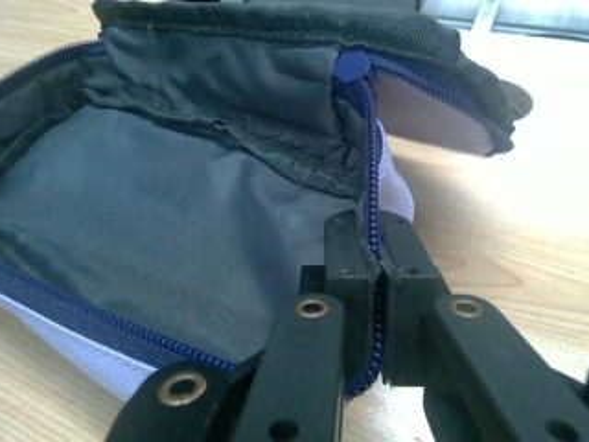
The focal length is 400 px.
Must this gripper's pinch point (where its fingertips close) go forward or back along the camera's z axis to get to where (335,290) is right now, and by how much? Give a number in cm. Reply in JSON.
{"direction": "back", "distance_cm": 3.3}

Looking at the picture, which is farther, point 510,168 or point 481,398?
point 510,168

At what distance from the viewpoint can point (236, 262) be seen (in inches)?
7.19

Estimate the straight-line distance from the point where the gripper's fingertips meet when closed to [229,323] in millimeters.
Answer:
79

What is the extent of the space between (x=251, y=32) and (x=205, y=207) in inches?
3.39

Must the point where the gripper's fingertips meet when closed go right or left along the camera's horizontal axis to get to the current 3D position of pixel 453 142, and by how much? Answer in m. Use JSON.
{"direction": "right", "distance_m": 0.058}

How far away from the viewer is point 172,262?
0.190 metres

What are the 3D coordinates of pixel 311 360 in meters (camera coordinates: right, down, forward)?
(0.003, 0.021, 0.060)

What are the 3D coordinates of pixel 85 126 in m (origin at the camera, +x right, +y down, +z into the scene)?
(-0.119, -0.054, 0.239)

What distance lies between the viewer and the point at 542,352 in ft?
0.506

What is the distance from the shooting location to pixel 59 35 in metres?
0.388

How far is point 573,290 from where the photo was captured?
0.551 feet

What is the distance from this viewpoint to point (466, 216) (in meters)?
0.201

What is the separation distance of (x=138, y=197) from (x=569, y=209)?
22.3 cm

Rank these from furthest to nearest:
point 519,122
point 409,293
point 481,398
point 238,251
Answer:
point 519,122 → point 238,251 → point 409,293 → point 481,398

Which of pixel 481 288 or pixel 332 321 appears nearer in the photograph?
pixel 332 321

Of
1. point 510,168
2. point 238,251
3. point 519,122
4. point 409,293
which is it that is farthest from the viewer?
point 519,122

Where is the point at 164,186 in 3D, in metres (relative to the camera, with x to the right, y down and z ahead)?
(-0.067, -0.018, 0.216)

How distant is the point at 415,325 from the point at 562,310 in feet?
0.423

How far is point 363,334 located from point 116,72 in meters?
0.226

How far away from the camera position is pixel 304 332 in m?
0.066

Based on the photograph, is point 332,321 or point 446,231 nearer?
point 332,321

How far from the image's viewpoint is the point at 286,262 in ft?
0.573

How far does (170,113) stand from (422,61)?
0.480 feet

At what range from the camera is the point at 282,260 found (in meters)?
0.176

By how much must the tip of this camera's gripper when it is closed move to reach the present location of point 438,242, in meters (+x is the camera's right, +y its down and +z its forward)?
(0.053, 0.002, 0.083)
